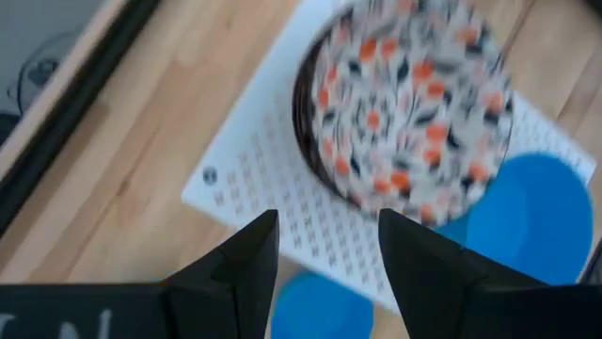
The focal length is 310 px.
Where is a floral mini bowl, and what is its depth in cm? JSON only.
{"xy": [402, 99], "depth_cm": 17.9}
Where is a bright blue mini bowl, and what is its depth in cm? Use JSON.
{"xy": [321, 312], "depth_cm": 37.4}
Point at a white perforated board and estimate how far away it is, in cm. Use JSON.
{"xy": [251, 178], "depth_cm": 21.4}
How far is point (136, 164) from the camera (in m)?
0.316
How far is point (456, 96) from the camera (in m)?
0.176
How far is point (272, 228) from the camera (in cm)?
9.0
